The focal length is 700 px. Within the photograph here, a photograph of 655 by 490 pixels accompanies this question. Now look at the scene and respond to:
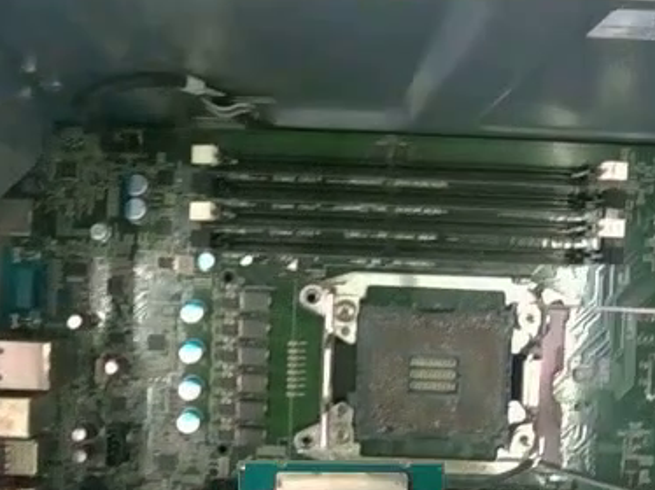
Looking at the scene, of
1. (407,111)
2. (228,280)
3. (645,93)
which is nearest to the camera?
(645,93)

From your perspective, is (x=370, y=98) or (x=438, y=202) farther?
(x=438, y=202)

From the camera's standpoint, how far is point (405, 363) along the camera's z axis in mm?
265

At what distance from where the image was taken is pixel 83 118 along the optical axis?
0.877 ft

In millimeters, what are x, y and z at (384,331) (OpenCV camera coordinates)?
(22, 33, 265)

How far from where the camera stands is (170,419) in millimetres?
262

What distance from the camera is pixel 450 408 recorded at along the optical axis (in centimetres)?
26.4

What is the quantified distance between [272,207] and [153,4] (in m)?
0.119

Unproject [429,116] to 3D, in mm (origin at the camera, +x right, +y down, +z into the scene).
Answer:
(36, -45, 249)

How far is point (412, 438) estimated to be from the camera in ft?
0.864

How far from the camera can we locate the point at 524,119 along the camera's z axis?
255 mm

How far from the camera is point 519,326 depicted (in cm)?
26.5

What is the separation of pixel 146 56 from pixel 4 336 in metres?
0.114

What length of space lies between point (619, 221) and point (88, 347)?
0.204 m

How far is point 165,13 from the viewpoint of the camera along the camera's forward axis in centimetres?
16.5

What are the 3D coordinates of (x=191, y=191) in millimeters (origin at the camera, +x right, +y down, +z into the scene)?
(-49, -19, 252)

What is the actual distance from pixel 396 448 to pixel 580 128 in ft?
0.456

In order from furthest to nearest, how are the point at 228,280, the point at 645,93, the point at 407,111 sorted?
the point at 228,280 > the point at 407,111 > the point at 645,93

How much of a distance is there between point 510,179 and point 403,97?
0.216 ft

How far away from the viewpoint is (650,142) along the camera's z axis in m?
0.275

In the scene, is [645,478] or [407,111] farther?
[645,478]

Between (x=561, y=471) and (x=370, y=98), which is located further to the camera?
(x=561, y=471)

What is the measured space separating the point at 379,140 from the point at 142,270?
0.104 metres
